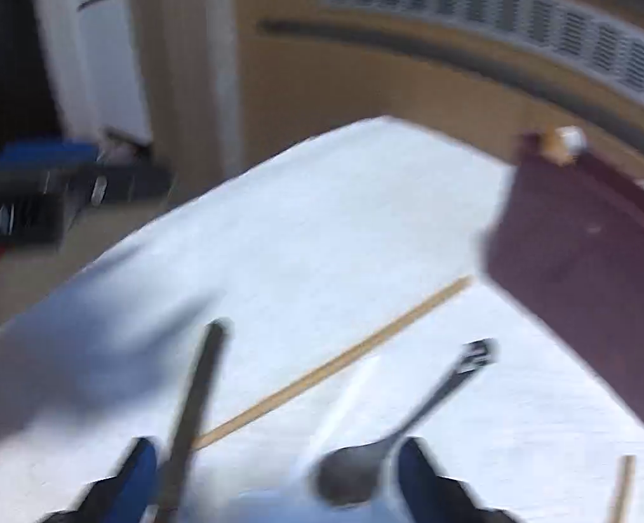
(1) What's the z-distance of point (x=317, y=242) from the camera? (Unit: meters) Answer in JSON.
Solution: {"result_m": 0.275}
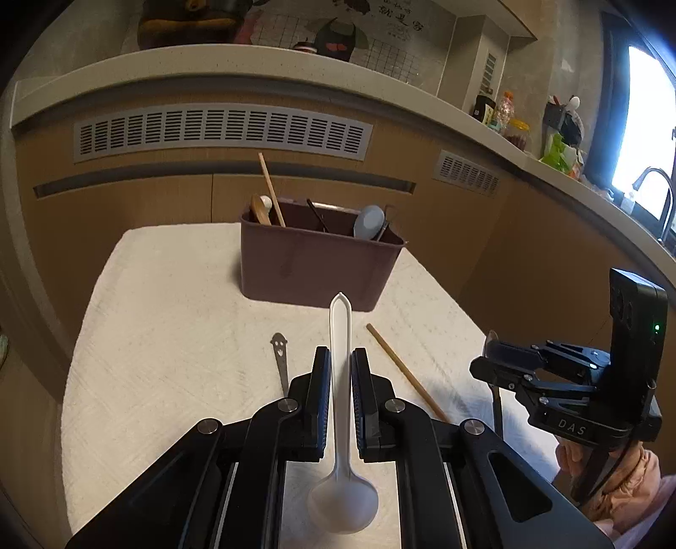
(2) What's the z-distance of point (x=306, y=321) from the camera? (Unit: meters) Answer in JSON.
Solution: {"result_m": 0.306}
